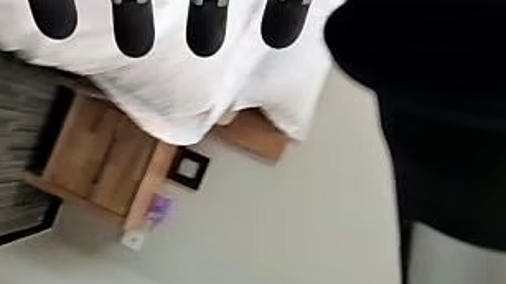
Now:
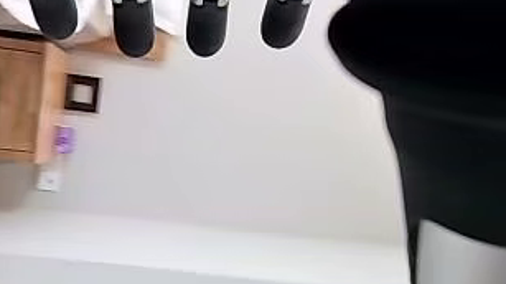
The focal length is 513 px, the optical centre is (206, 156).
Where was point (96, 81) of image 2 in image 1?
[205, 161]
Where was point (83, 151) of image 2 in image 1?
[173, 222]
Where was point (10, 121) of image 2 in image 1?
[113, 181]
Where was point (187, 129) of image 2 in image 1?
[276, 227]
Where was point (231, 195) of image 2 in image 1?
out of view
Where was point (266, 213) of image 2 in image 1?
out of view
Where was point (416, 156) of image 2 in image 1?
on the gripper
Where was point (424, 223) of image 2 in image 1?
on the gripper
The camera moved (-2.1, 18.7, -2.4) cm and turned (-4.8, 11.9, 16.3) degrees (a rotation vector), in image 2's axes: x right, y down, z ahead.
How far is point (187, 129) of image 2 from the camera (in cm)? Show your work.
In image 1: (276, 227)
Lens distortion: small
Without the rotation = (276, 227) rotated by (4.8, -11.9, -16.3) degrees = (181, 176)
Parallax in y = 176 - 129 = 47 px
Pixels from centre = 176 - 156 = 20 px
Depth = (focal length * move down - pixels from centre * move ahead) / parallax = (513 * 18.7 - 20 * (-2.4)) / 47 = (9593.1 - (-48)) / 47 = 9641.1 / 47 = 205.1 cm
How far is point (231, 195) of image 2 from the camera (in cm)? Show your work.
In image 1: out of view, so can't triangulate
Depth ≈ 205.4 cm
